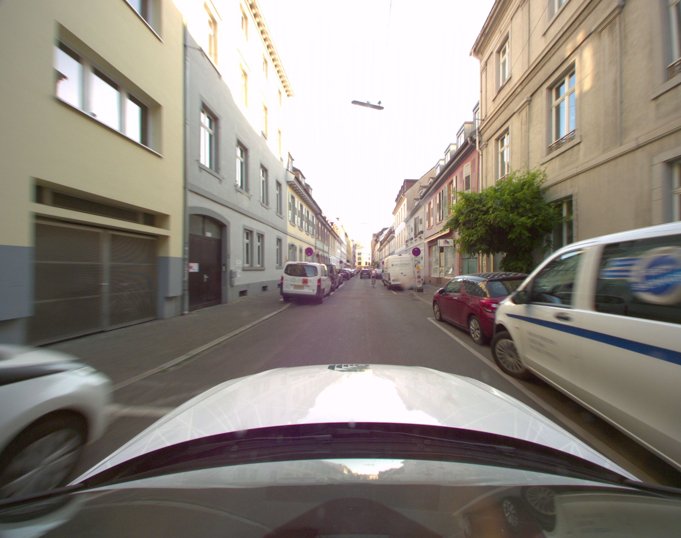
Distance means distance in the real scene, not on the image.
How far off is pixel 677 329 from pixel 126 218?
29.7ft

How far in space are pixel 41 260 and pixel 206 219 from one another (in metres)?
5.48

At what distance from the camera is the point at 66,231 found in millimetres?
4998

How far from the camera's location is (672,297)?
1568mm

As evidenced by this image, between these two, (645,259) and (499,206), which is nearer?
(645,259)

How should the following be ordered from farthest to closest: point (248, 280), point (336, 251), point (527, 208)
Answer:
point (336, 251)
point (248, 280)
point (527, 208)

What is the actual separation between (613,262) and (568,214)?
7.33 meters

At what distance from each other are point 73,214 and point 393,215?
153 feet

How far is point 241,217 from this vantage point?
39.1 ft

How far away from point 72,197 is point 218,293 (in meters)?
5.70

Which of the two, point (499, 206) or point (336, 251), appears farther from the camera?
point (336, 251)

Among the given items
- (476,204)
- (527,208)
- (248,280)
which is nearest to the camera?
(527,208)

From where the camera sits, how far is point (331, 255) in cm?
4563

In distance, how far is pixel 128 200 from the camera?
5.98 meters

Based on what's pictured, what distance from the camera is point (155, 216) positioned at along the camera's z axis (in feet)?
23.8

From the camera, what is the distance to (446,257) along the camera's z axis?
22.1 m

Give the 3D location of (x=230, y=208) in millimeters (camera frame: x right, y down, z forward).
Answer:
(-4886, -2496, 10856)

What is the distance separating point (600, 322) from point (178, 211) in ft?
29.9

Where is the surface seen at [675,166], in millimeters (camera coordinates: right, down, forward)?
(6515, -1957, 5027)

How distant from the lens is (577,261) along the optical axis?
7.90 ft

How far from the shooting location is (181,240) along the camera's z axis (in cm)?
771

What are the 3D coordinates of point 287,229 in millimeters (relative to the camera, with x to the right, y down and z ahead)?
(-4341, -2803, 19129)

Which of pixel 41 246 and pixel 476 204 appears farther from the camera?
pixel 476 204
